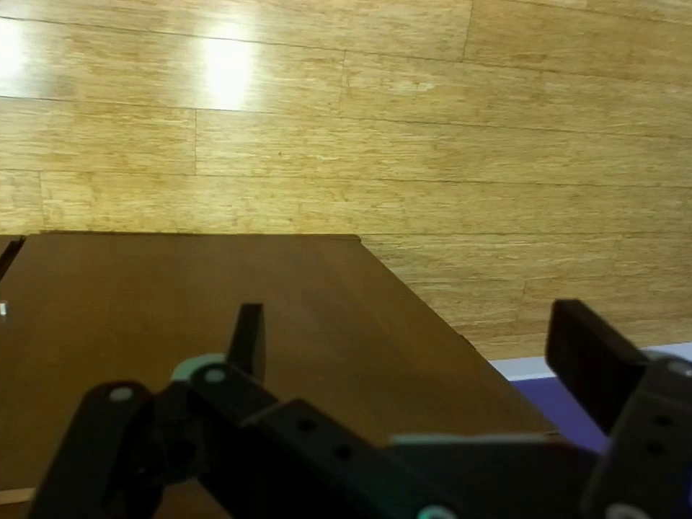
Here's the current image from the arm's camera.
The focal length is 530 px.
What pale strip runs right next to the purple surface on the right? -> A white strip
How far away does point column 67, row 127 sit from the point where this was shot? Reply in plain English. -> Relative to the camera, point column 67, row 127 sits at a depth of 102.9 cm.
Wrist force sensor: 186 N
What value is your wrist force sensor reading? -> 186 N
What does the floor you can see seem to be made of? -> Wood
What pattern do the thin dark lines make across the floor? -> Long planks
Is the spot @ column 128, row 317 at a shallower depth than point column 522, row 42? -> Yes.
